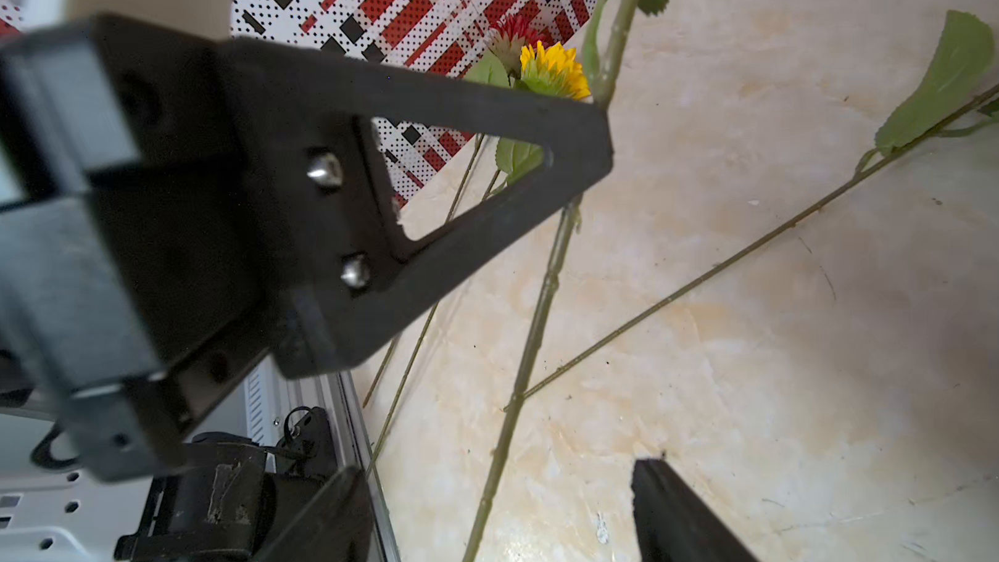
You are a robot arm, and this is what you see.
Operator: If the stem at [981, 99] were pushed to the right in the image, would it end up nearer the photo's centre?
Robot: no
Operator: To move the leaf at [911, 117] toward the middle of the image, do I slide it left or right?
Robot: left
